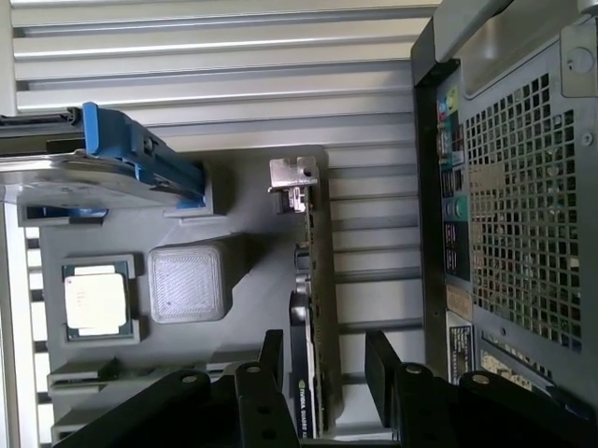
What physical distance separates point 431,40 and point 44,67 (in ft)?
0.92

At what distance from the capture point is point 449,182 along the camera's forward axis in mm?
244

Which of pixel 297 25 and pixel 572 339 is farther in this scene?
pixel 297 25

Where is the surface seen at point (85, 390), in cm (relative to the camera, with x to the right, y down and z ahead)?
(-14.7, 11.2, 25.1)

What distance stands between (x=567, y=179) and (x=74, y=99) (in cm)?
31.7

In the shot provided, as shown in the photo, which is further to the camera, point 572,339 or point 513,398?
point 572,339

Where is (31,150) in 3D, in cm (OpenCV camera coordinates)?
(-9.1, -2.6, 12.4)

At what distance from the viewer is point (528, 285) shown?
167 millimetres

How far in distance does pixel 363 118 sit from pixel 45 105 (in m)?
0.24

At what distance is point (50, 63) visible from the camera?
0.28 m

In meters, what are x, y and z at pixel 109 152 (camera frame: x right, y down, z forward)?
(-0.062, -0.024, 0.119)

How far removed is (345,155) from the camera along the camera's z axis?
279 millimetres

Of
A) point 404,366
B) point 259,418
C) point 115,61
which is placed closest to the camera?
point 259,418

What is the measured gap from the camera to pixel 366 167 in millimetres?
279

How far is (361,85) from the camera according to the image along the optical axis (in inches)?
10.92

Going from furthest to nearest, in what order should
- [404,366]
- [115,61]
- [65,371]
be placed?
[115,61], [65,371], [404,366]

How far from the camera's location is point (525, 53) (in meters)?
0.16

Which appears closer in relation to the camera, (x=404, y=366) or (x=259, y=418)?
(x=259, y=418)

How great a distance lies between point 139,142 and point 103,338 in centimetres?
18.7

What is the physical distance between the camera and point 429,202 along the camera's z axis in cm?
25.9

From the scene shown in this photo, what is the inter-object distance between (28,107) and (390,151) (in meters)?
0.28

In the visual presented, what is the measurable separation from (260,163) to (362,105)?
0.09 metres

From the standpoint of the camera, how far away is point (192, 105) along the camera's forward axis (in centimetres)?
27.8
